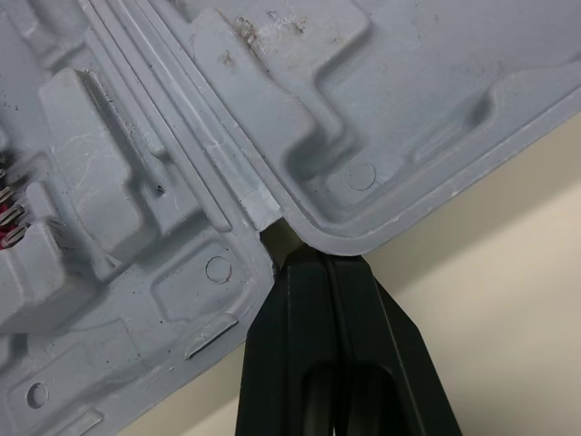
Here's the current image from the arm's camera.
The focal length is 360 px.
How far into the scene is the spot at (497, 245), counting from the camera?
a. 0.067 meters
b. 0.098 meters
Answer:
b
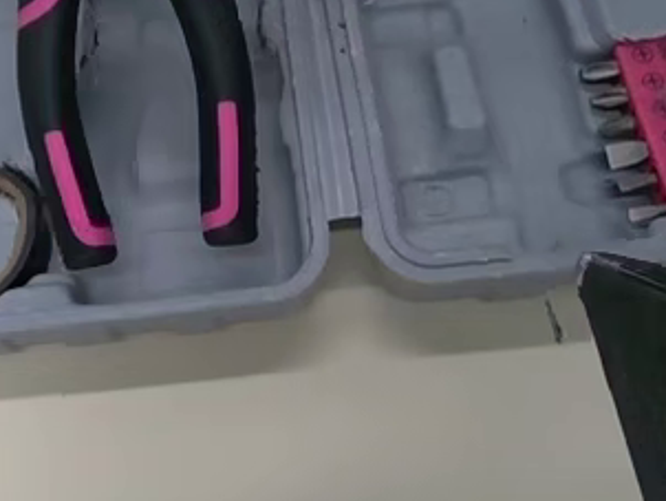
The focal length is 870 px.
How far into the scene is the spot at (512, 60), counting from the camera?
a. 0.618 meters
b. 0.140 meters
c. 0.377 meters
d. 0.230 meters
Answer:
d
